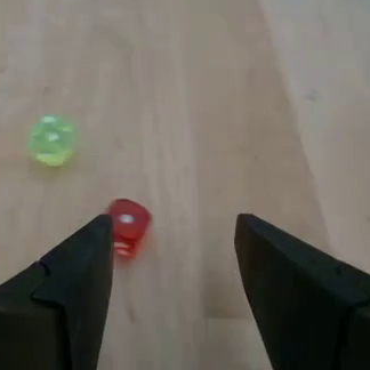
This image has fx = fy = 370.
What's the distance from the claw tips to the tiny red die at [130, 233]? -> 15 mm
